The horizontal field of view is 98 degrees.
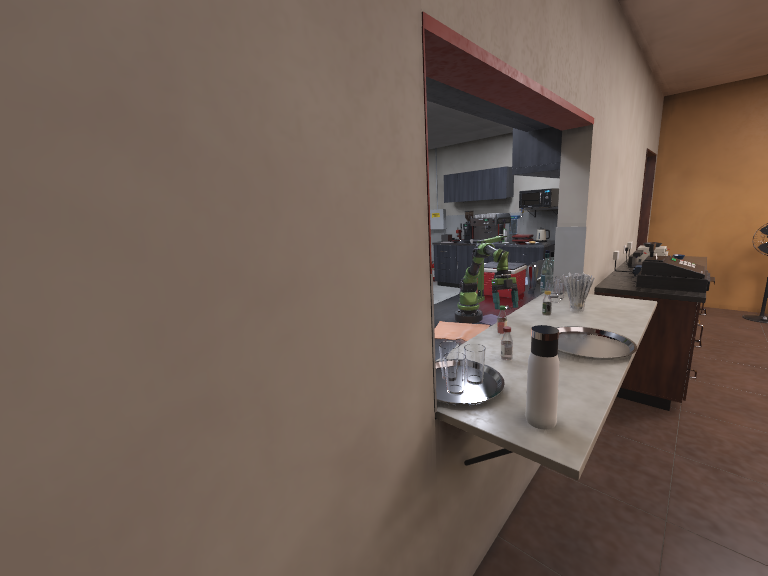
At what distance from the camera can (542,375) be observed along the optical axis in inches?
37.29

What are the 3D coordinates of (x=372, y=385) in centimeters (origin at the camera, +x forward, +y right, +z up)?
(86.4, -3.0, -25.0)

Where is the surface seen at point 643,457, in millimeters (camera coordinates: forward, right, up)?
(2086, 1609, -1051)

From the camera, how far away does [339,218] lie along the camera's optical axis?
0.727m

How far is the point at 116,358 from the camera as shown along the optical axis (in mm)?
468

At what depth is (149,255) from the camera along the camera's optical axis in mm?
483

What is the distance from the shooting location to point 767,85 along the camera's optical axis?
154.58 inches

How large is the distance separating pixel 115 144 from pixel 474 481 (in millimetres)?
1550

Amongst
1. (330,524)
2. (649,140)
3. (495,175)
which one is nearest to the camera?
(330,524)

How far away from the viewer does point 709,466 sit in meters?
1.986

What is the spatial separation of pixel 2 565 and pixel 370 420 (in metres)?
0.632

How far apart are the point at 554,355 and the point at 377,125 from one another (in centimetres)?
76.5

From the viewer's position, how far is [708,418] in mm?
2403

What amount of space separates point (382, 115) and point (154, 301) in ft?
2.013

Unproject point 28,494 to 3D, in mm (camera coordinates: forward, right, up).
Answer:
(418, -442, -257)

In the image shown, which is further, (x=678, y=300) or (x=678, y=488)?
(x=678, y=300)

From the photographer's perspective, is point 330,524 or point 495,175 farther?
point 495,175

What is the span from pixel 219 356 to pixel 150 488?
21.4cm

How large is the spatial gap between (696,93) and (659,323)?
3919 millimetres

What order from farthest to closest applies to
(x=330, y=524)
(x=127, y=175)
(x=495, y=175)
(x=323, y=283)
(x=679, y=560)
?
(x=495, y=175) → (x=679, y=560) → (x=330, y=524) → (x=323, y=283) → (x=127, y=175)

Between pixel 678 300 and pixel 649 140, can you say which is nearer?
pixel 678 300

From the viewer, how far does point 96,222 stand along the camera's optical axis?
1.434 ft

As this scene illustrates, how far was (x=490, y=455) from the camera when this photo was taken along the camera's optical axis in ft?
3.958
